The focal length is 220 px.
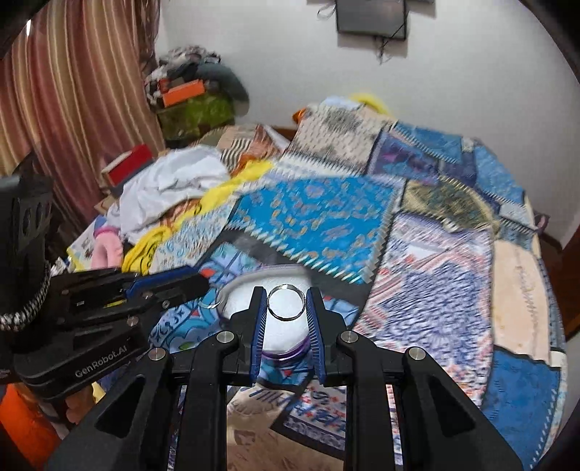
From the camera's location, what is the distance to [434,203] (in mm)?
355

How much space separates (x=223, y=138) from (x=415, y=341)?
3.667 ft

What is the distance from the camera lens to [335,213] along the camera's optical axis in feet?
1.037

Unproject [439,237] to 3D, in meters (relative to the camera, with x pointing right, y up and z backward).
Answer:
(0.223, 0.003, -0.262)

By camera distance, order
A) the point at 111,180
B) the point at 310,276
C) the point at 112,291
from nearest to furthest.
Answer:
the point at 112,291, the point at 310,276, the point at 111,180

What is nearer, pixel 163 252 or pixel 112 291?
pixel 112 291

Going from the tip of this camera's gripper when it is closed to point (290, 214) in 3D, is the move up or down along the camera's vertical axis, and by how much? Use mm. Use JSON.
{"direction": "up", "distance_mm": 72}

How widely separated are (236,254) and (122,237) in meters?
0.538

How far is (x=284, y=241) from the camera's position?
295 millimetres

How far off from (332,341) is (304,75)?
1.579m

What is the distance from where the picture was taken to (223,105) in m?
1.432

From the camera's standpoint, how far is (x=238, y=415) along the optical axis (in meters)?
0.141

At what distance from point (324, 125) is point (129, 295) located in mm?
599

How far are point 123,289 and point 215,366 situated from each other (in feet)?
0.398

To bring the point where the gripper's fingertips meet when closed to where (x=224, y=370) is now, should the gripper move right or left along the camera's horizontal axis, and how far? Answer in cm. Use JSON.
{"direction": "left", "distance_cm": 2.1}

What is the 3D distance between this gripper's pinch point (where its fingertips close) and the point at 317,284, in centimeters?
13.3

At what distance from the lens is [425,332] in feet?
0.514

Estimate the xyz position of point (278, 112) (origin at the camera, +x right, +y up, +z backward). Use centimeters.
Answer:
(-3.1, 94.3, -146.6)

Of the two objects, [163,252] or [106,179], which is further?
[106,179]

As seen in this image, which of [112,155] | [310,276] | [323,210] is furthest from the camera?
[112,155]

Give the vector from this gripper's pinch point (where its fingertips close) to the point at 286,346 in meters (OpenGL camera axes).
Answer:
(0.002, -0.055, -0.046)

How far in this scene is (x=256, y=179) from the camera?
54.0cm

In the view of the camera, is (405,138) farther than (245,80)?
No

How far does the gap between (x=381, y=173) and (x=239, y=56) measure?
1476 mm

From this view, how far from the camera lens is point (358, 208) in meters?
0.330

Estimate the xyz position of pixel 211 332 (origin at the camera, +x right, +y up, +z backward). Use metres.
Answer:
(-0.076, -0.099, -0.218)

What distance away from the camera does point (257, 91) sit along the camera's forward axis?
4.571ft
